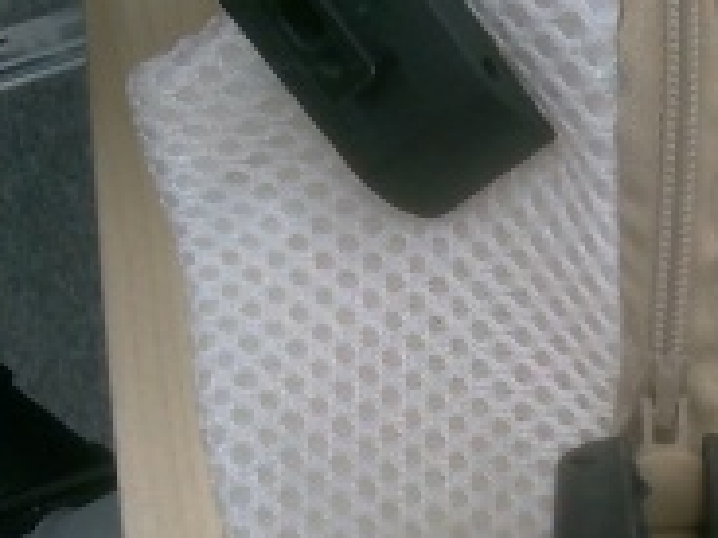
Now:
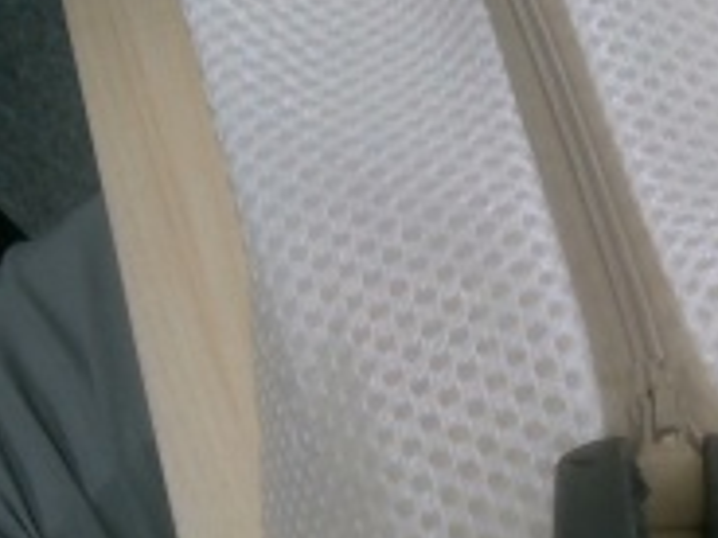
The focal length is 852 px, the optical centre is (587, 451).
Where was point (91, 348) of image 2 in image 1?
out of view
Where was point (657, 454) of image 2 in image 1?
moved
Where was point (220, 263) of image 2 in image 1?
out of view
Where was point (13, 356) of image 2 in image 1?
out of view
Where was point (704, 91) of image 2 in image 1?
out of view
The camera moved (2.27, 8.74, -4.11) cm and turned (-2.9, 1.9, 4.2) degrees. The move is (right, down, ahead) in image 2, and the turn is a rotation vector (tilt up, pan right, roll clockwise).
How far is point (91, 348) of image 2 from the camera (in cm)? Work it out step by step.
In image 1: out of view, so can't triangulate
Estimated depth ~ 23.4 cm
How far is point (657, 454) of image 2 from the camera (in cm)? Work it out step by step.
In image 1: it moved, so can't triangulate
Estimated depth ~ 10.0 cm
